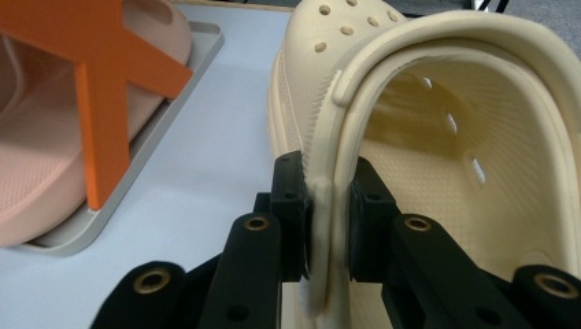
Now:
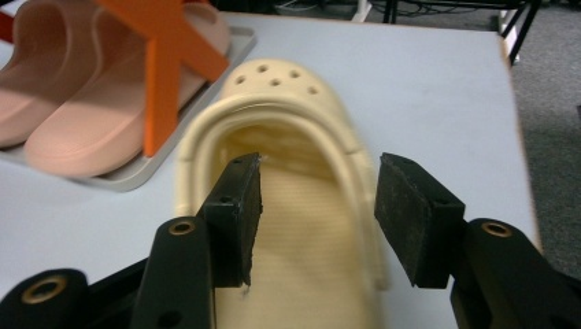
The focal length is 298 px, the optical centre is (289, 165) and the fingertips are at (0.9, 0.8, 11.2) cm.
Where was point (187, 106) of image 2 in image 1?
[141, 134]
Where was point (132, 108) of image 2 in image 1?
[67, 148]
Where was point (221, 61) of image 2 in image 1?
[182, 70]
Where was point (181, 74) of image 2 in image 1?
[130, 96]
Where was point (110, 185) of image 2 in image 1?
[47, 251]
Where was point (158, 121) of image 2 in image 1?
[101, 163]
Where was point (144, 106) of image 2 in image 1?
[81, 146]
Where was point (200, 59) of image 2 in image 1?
[153, 74]
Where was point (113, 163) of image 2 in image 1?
[47, 224]
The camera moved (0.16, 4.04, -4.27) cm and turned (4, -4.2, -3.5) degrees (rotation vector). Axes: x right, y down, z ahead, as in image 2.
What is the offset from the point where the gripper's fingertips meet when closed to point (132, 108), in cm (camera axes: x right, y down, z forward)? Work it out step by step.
Same point in image 1: (67, 148)
Lens distortion: small
Corrected for the turn = (67, 148) rotated by (-4, 4.2, 3.5) degrees = (101, 157)
Disparity in y = 157 − 108 = 49 px
Pixels from centre = 157 − 165 = -8 px
Depth = (focal length × move down − pixels from centre × move ahead) ÷ disparity = (298 × 4.04 − (-8) × (-4.27)) ÷ 49 = (1203.92 − 34.16) ÷ 49 = 1169.76 ÷ 49 = 23.9 cm
Right of the camera = (x − centre x) × depth ÷ focal length = (132 − 289) × 23.9 ÷ 298 = -12.6 cm
Down from the camera = (y − centre y) × depth ÷ focal length = (108 − 165) × 23.9 ÷ 298 = -4.6 cm
From the fingertips = (right, down, depth) − fingertips = (-12.6, -4.6, 23.9) − (0.9, 0.8, 11.2) = (-13.5, -5.4, 12.7) cm
Between the fingers? no
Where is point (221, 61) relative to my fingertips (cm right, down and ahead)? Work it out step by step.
Same point in image 1: (182, 70)
Lens distortion: small
Corrected for the turn = (182, 70) rotated by (-4, 4.2, 3.5) degrees = (213, 89)
Disparity in y = 89 − 61 = 28 px
Pixels from centre = 89 − 165 = -76 px
Depth = (focal length × move down − pixels from centre × move ahead) ÷ disparity = (298 × 4.04 − (-76) × (-4.27)) ÷ 28 = (1203.92 − 324.52) ÷ 28 = 879.4 ÷ 28 = 31.4 cm
Right of the camera = (x − centre x) × depth ÷ focal length = (221 − 289) × 31.4 ÷ 298 = -7.2 cm
Down from the camera = (y − centre y) × depth ÷ focal length = (61 − 165) × 31.4 ÷ 298 = -11.0 cm
From the fingertips = (right, down, depth) − fingertips = (-7.2, -11.0, 31.4) − (0.9, 0.8, 11.2) = (-8.1, -11.8, 20.2) cm
Between the fingers? no
